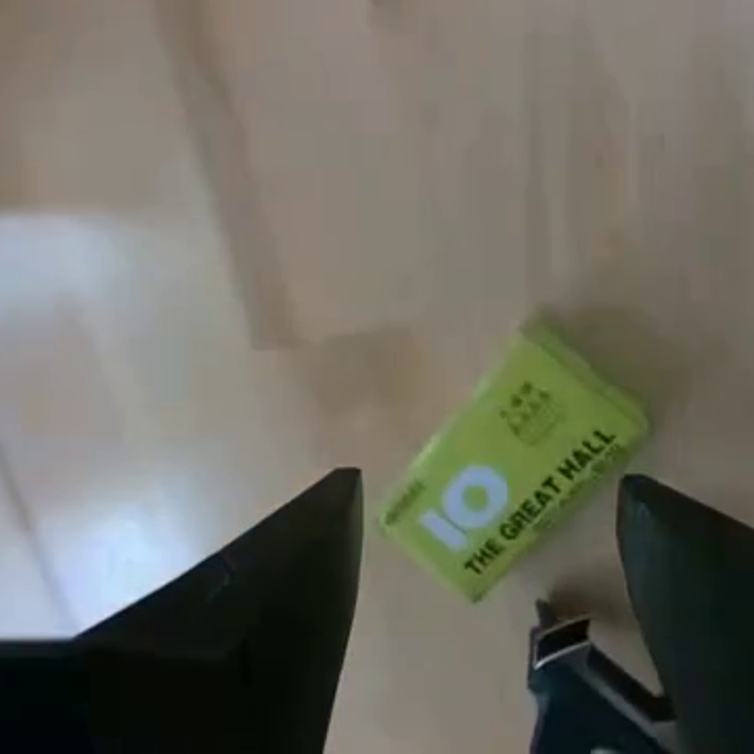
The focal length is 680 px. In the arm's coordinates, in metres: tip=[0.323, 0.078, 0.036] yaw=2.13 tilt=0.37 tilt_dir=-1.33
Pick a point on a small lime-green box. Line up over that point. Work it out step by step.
Small lime-green box: at (518, 461)
Where the gripper would land: (540, 433)
Offset right in the image ~ -0.004 m
Offset up in the image ~ -0.007 m
Image right, in the arm's axes = (cos(yaw), sin(yaw)) = (cos(2.13), sin(2.13)) = (-0.531, 0.848)
Image up, in the arm's axes = (-sin(yaw), cos(yaw)) = (-0.848, -0.531)
Move = offset right * image right + offset up * image up = -0.004 * (-0.531, 0.848) + (-0.007) * (-0.848, -0.531) = (0.008, 0.000) m
Target = tip + move = (0.323, 0.078) + (0.008, 0.000) = (0.331, 0.078) m
Length of the move = sqrt(0.008**2 + 0.000**2) = 0.008 m
Already lined up (within 0.02 m)? 0.008 < 0.02, so yes
